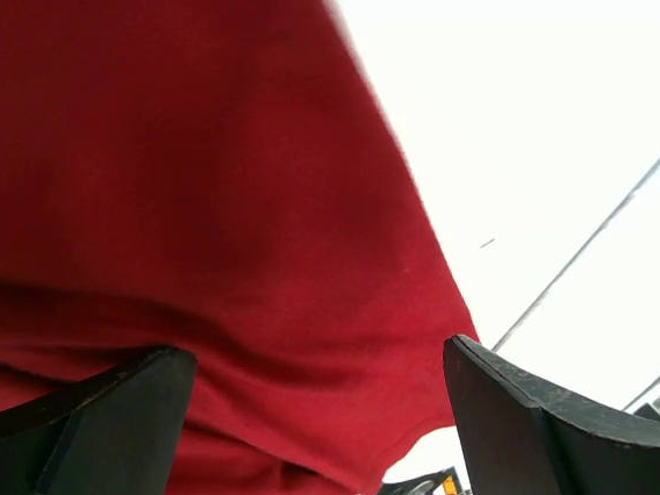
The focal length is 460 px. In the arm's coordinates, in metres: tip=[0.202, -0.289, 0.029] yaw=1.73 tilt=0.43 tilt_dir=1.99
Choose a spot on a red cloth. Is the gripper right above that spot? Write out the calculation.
Red cloth: pixel (185, 179)
Going straight down, the gripper lands at: (309, 322)
Gap right in the picture ~ -0.027 m
Gap up in the picture ~ 0.060 m
Picture right, in the arm's axes = (cos(yaw), sin(yaw)) = (cos(1.73), sin(1.73)) = (-0.159, 0.987)
Picture up, in the arm's axes = (-sin(yaw), cos(yaw)) = (-0.987, -0.159)
Move = gap right * picture right + gap up * picture up = -0.027 * (-0.159, 0.987) + 0.060 * (-0.987, -0.159) = (-0.055, -0.036) m
Goal = tip + move = (0.202, -0.289) + (-0.055, -0.036) = (0.147, -0.325) m
Length of the move = sqrt((-0.055)**2 + (-0.036)**2) = 0.066 m
Lined up (within 0.02 m)? 0.066 >= 0.02, so no
